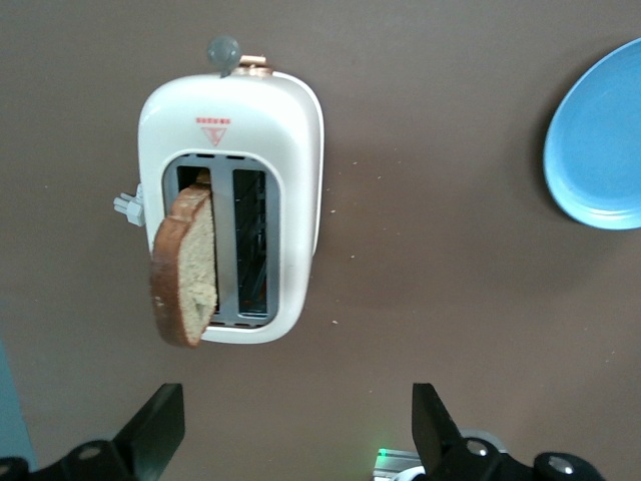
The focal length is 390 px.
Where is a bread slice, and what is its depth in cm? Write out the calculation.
Location: (183, 270)
Opposite edges: (179, 192), (186, 346)
Apparent size = sqrt((186 - 179)**2 + (346 - 192)**2) = 154 px
Real size ~ 10.8 cm
Distance = focal length * real size / apparent size = 390 * 10.8 / 154 = 27.4 cm
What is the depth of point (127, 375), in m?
0.58
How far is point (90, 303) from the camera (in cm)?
52.8
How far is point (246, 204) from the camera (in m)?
0.31
